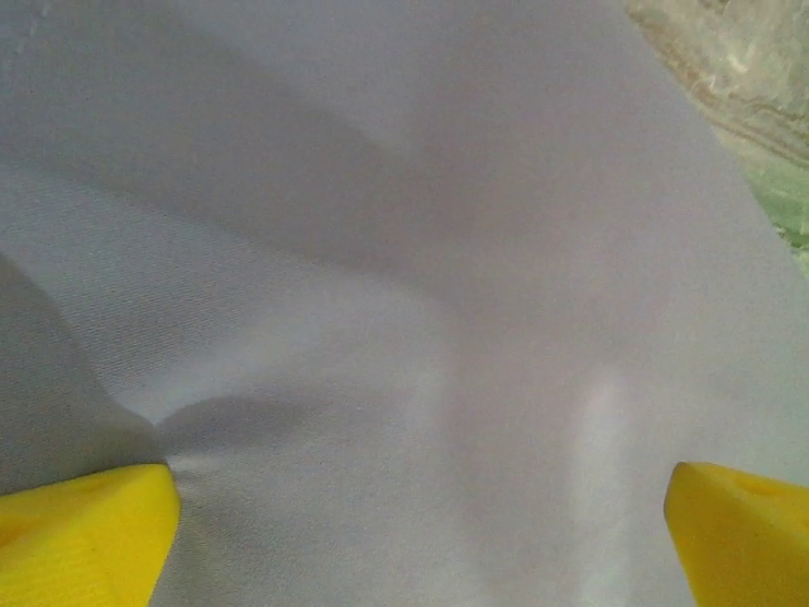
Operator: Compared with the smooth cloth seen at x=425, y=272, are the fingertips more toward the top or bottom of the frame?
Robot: bottom
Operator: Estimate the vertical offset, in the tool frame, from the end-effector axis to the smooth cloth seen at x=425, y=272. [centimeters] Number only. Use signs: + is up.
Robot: 2.7
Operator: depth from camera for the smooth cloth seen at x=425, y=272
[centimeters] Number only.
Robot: 11.9
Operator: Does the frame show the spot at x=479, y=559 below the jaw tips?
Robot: yes
